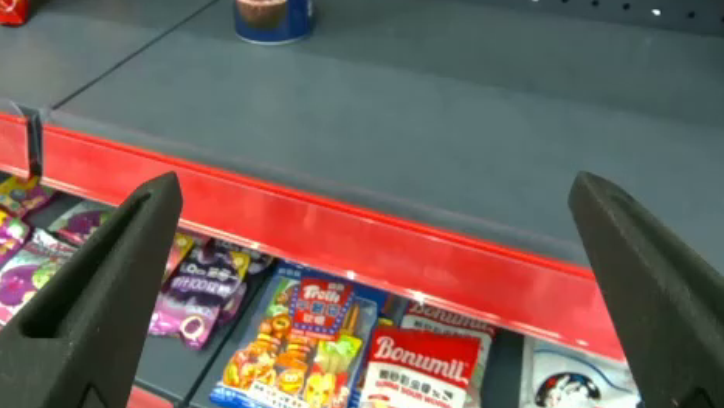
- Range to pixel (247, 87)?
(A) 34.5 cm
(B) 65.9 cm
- (A) 34.5 cm
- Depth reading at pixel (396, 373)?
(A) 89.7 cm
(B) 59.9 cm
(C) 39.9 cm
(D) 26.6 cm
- (B) 59.9 cm
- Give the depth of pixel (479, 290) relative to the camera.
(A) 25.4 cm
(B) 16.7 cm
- (A) 25.4 cm
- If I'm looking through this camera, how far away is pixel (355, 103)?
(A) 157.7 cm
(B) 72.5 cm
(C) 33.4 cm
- (C) 33.4 cm
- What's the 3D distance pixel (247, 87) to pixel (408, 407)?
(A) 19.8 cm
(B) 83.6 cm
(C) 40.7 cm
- (C) 40.7 cm
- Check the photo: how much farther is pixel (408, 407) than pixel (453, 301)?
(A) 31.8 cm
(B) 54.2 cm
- (A) 31.8 cm
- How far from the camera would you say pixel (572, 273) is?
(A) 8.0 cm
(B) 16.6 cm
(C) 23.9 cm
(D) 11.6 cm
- (C) 23.9 cm
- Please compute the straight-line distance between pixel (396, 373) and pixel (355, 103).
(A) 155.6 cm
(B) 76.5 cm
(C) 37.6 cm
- (C) 37.6 cm
